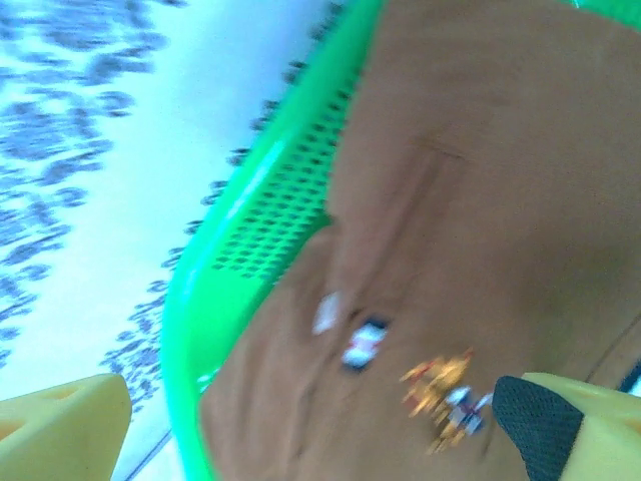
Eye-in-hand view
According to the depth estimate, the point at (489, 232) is 13 cm from the camera.
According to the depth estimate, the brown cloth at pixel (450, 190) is 13 cm from the camera.
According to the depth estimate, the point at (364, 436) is 14 cm from the camera.
